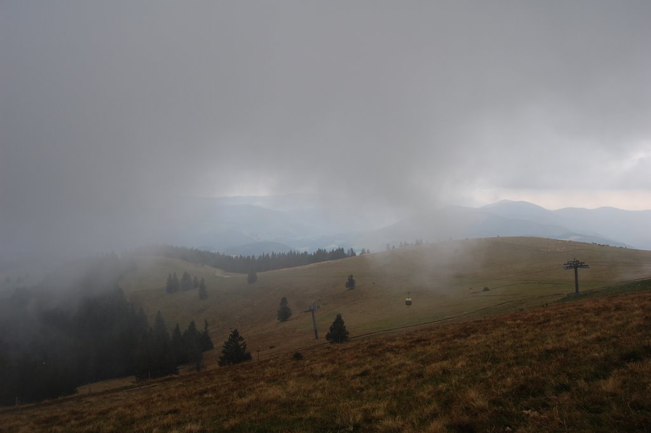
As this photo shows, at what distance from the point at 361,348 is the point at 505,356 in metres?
16.2

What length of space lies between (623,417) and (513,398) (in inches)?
120

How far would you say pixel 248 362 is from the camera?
130ft

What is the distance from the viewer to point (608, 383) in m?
9.46

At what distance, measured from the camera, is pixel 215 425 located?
13.0m

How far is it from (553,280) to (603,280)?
32.3 feet

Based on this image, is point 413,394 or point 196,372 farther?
point 196,372

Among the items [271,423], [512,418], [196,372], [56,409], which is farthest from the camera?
[196,372]

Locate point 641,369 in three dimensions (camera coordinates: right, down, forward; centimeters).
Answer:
(1048, 505, 1028)

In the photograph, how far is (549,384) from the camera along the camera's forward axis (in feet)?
35.3

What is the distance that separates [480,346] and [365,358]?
816 centimetres

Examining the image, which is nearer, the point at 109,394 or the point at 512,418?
the point at 512,418

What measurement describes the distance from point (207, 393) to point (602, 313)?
2769cm

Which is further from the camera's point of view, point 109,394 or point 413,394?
point 109,394

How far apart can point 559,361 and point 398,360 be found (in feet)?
29.6

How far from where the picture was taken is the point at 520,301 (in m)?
54.9

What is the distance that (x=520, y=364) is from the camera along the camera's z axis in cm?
1388

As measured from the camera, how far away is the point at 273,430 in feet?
37.7

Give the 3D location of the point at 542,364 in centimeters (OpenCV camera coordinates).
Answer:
(926, 629, 1323)

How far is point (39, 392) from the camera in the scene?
7425 centimetres

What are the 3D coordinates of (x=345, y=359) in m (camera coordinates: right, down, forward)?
(1.56, 11.16, 24.22)

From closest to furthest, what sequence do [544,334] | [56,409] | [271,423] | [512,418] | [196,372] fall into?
1. [512,418]
2. [271,423]
3. [544,334]
4. [56,409]
5. [196,372]

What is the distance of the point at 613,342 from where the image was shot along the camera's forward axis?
14062mm
